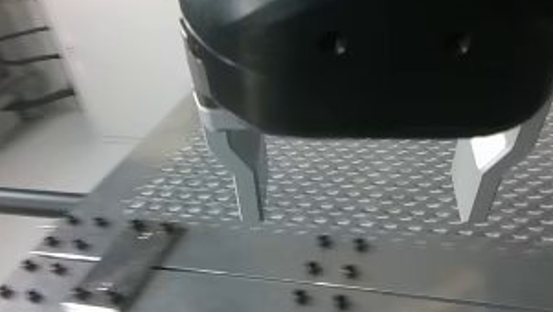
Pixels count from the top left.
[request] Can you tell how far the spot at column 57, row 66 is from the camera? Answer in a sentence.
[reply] That's 2.32 m.
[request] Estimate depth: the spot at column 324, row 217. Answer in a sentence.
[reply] I'd estimate 0.47 m.
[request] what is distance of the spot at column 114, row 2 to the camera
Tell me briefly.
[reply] Somewhere near 1.76 m.
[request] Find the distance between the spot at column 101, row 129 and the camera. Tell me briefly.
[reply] 2.08 m.
